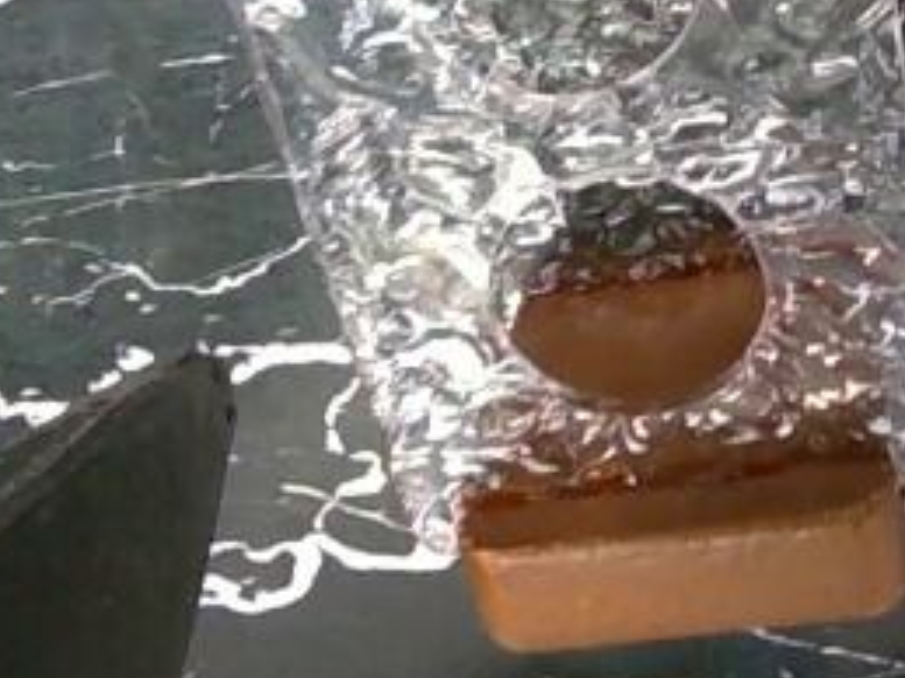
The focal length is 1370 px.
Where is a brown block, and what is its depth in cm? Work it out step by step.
Pixel: (794, 543)
Edges: (468, 580), (903, 532)
Apparent size = √((903 − 468)² + (580 − 532)²) = 438 px
Physical size ≈ 5.8 cm
Distance from the camera = focal length × physical size ÷ apparent size = 1370 × 5.8 ÷ 438 = 18.1 cm
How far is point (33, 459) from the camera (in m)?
0.11
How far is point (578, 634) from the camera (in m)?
0.18
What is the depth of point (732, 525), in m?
0.18
